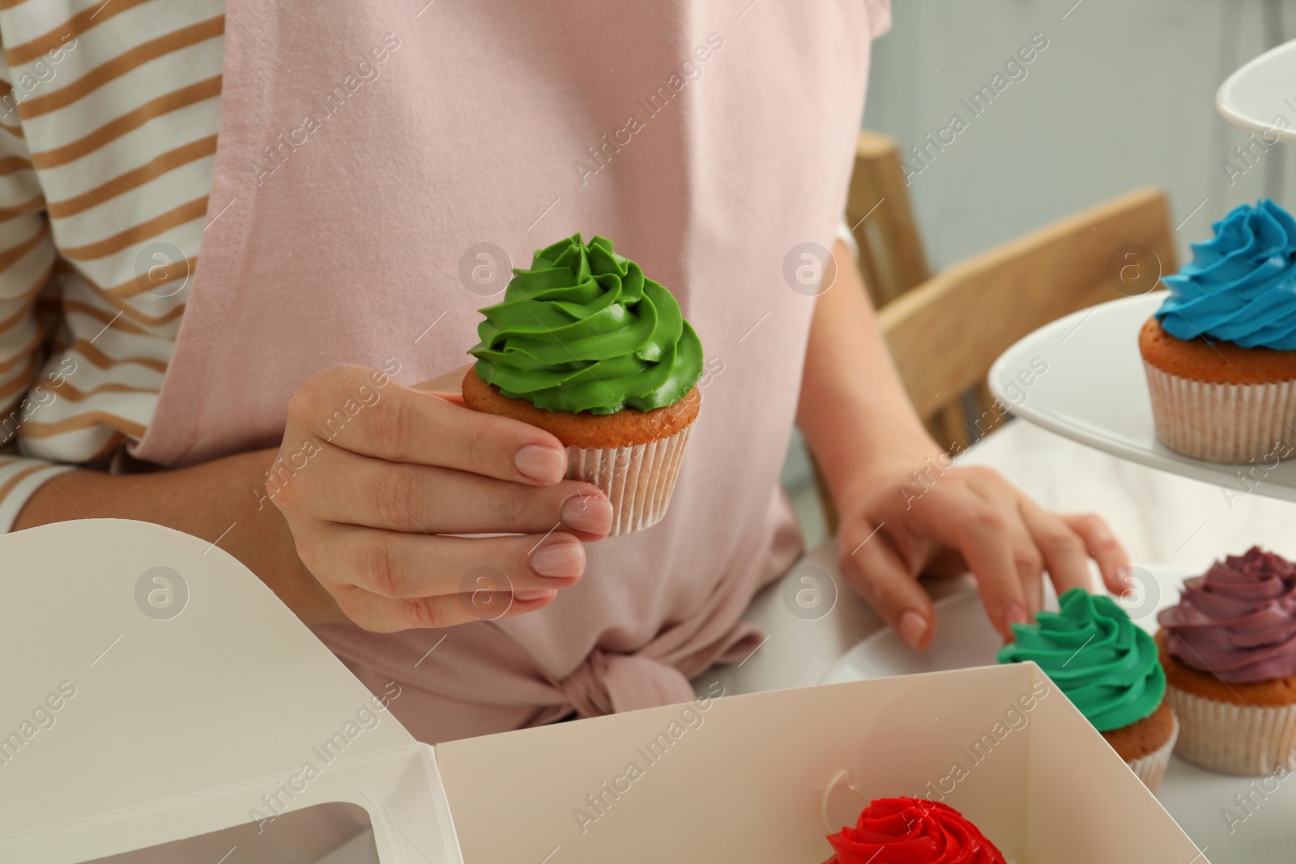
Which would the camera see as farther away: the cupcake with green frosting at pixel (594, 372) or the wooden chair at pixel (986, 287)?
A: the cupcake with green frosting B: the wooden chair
B
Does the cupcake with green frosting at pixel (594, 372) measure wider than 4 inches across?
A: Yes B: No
B
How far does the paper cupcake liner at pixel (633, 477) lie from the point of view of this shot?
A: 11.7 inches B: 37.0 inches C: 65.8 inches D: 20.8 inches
D
